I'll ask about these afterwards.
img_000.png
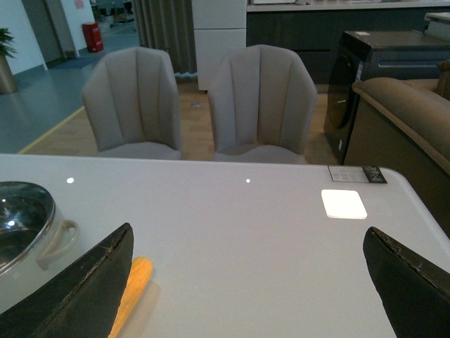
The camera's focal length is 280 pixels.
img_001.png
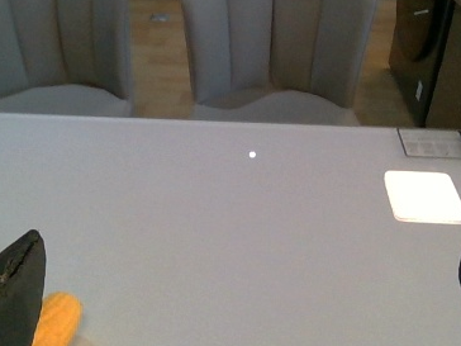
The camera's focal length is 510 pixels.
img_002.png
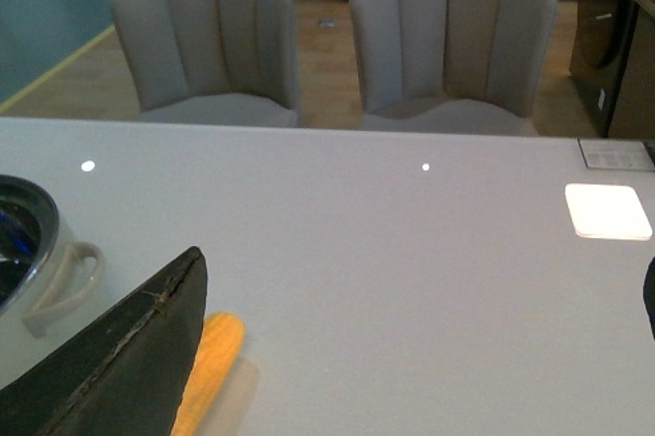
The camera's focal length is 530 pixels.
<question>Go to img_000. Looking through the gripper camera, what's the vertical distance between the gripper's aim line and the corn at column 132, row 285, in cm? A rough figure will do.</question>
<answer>Offset is 29 centimetres down.</answer>
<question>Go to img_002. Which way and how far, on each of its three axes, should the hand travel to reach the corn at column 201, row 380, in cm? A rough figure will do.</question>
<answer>Looks like 15 centimetres left, 29 centimetres down and 19 centimetres forward.</answer>
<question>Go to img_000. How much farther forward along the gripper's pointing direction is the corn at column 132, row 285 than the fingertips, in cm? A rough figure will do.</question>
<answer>21 centimetres ahead.</answer>
